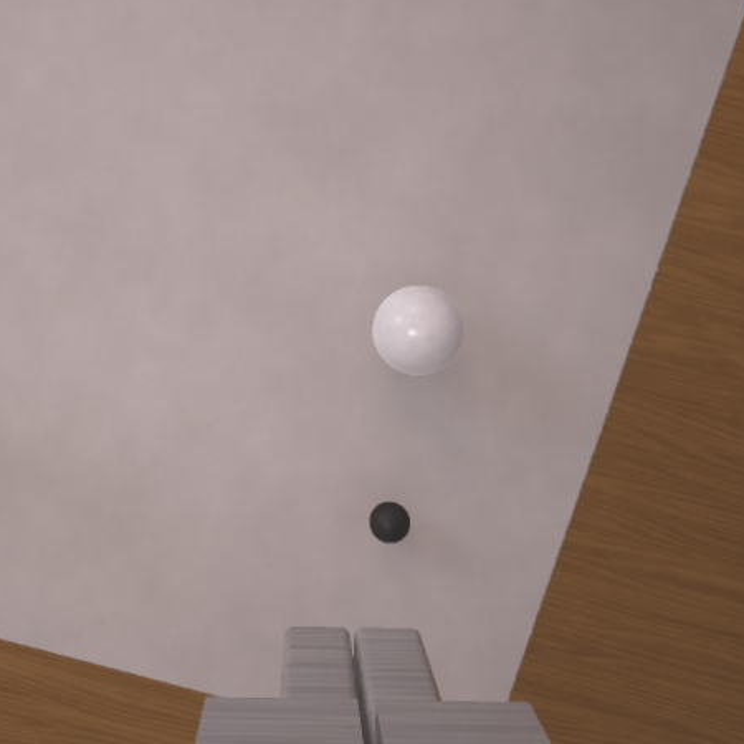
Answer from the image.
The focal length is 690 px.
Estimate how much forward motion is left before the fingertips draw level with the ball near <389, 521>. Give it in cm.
30.8 cm
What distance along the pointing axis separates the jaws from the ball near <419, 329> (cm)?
27.7 cm
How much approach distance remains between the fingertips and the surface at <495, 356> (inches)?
13.2 in
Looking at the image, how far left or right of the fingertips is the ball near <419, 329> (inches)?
right 2.3 in
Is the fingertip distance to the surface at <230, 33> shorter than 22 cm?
no
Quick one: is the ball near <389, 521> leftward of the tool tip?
no
